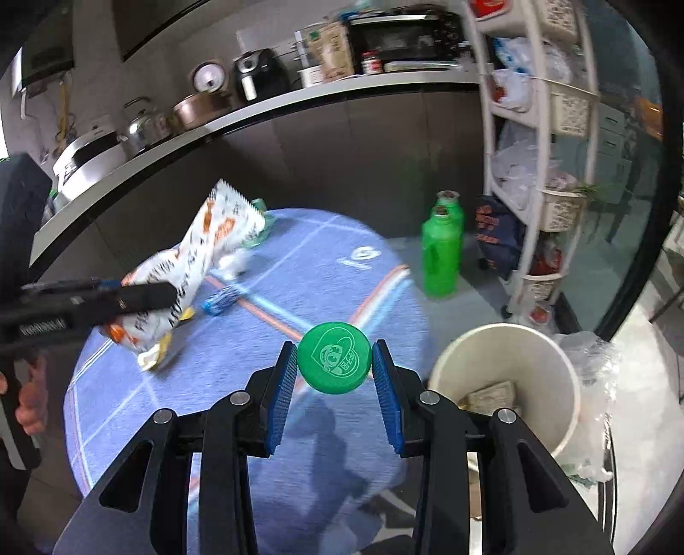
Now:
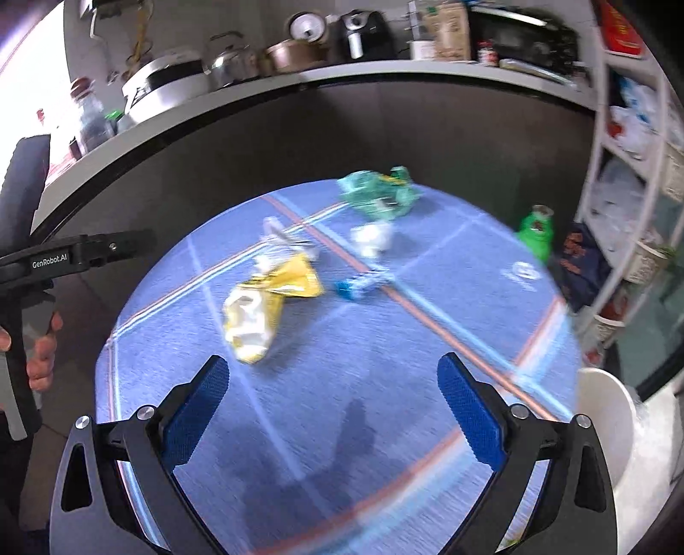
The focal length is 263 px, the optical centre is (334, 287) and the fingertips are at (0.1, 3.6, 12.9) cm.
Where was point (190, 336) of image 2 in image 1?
[123, 365]
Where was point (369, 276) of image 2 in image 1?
[220, 293]
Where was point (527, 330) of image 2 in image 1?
[355, 304]
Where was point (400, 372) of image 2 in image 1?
[242, 359]
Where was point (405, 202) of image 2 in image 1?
[264, 228]
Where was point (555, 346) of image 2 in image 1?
[383, 311]
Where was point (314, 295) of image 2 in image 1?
[190, 317]
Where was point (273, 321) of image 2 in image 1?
[162, 341]
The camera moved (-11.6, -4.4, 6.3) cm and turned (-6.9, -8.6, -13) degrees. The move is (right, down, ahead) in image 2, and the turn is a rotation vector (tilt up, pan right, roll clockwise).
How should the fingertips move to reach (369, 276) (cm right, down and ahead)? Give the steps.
In image 1: (220, 293)
Lens distortion: too large to triangulate
Depth ≈ 24.7 cm
Right of the camera = (x - centre x) × depth / focal length = (369 - 334) × 24.7 / 263 = 3.3 cm
Down from the camera = (y - centre y) × depth / focal length = (276 - 287) × 24.7 / 263 = -1.0 cm
From the fingertips = (right, down, depth) - fingertips = (3.3, -1.0, 24.7) - (0.1, 3.6, 12.9) = (3.2, -4.6, 11.8) cm
Would closing now pinch that exact spot? no
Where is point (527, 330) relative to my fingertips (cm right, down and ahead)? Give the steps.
In image 1: (355, 304)
Lens distortion: too large to triangulate
Depth ≈ 18.8 cm
Right of the camera ≈ 17.4 cm
Down from the camera ≈ 3.9 cm
From the fingertips = (right, down, depth) - fingertips = (17.4, 3.9, 18.8) - (0.1, 3.6, 12.9) = (17.3, 0.3, 5.9) cm
Would closing now pinch that exact spot? no
